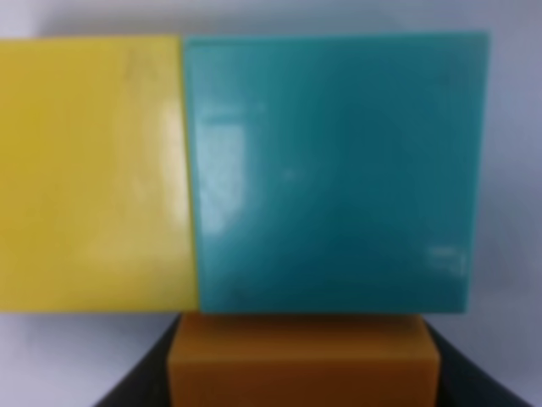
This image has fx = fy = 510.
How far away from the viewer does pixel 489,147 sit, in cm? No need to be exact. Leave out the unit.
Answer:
13
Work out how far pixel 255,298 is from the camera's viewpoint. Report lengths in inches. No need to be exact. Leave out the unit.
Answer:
4
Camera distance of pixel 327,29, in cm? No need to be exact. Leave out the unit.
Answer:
12
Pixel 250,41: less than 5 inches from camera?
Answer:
Yes.
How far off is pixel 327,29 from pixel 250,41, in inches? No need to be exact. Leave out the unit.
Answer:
2
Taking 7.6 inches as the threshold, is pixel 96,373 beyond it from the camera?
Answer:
No.
